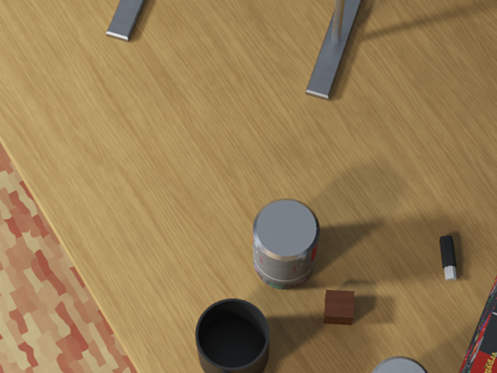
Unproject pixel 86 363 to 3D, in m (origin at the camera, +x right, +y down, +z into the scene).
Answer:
(-0.277, 0.302, 2.121)

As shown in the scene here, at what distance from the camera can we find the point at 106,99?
5.082ft

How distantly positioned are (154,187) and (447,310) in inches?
14.89

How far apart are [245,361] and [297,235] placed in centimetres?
16.7

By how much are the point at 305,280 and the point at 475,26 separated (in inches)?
16.15

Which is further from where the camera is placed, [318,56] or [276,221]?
[318,56]

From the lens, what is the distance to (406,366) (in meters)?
1.290

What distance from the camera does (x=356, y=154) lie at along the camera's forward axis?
151.7 cm

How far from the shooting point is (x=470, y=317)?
143.6 cm

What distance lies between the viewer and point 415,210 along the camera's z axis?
148.8 cm

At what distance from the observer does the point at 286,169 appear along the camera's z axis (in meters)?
1.510

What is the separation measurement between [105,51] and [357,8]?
1.070ft

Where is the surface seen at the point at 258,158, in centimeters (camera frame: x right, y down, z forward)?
(1.3, -3.4, 151.6)

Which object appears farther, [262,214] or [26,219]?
[26,219]

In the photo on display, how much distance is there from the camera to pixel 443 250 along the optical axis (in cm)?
145.5

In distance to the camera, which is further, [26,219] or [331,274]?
[26,219]

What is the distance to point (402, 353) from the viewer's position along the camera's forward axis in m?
1.420
